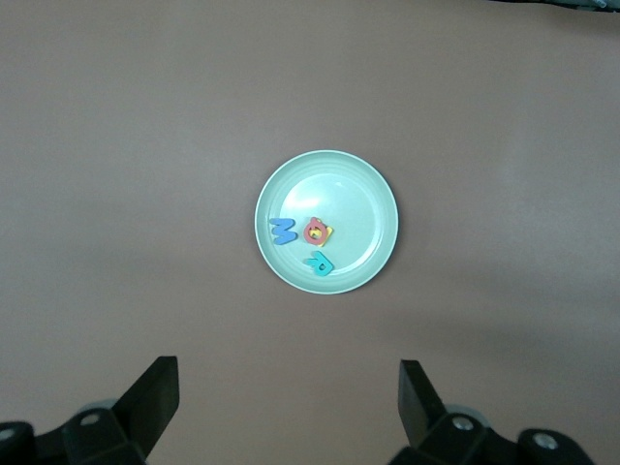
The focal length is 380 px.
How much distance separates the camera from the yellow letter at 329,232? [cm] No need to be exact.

The yellow letter at 329,232 sits about 54 centimetres away.

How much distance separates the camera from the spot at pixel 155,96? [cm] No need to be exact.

The spot at pixel 155,96 sits about 57 centimetres away.

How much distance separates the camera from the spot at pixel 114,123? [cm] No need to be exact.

The spot at pixel 114,123 sits about 58 centimetres away.

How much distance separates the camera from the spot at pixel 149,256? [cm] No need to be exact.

The spot at pixel 149,256 sits about 58 centimetres away.

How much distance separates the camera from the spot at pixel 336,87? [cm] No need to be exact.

The spot at pixel 336,87 sits about 54 centimetres away.

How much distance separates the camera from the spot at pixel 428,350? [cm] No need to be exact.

The spot at pixel 428,350 sits about 53 centimetres away.

